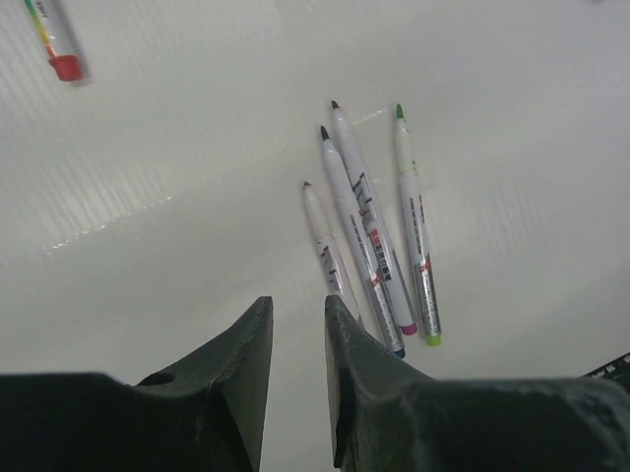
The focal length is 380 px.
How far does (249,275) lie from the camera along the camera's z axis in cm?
19.6

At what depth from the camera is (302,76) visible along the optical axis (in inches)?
7.12

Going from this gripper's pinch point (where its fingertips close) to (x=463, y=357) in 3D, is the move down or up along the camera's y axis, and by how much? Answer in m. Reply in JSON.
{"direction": "down", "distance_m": 0.048}

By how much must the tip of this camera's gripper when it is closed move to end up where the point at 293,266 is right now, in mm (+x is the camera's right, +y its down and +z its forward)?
(-5, -10, 51)

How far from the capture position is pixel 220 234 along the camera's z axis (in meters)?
0.189

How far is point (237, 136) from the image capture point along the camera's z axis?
181 millimetres

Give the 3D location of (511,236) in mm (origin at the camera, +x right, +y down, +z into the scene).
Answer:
(112, -2, 222)

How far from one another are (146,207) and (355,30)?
0.427ft

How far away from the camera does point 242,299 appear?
198mm

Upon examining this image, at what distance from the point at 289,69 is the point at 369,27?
0.144 feet

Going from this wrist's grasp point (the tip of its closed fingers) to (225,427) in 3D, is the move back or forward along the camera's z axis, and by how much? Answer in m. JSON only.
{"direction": "back", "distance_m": 0.077}

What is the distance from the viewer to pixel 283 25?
0.175 metres

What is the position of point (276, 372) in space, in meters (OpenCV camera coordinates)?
(-0.024, 0.073, 0.211)

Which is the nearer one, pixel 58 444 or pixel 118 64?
pixel 58 444

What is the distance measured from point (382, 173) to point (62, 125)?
0.149m

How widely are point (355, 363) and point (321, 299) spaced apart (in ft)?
0.407

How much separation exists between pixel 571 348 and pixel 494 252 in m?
0.095

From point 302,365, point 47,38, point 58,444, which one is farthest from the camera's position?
point 302,365

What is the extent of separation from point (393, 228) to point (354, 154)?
0.148 ft

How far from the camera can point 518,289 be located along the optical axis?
23.1cm

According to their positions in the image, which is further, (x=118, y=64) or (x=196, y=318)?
(x=196, y=318)

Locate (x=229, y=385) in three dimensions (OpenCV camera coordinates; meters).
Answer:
(-0.018, 0.029, 0.075)

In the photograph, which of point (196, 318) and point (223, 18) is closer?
point (223, 18)

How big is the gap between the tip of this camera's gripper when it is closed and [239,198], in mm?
67

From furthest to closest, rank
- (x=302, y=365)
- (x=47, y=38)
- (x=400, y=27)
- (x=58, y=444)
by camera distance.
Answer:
(x=302, y=365), (x=400, y=27), (x=47, y=38), (x=58, y=444)

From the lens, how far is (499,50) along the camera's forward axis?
19.8cm

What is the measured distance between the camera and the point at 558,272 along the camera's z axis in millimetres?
235
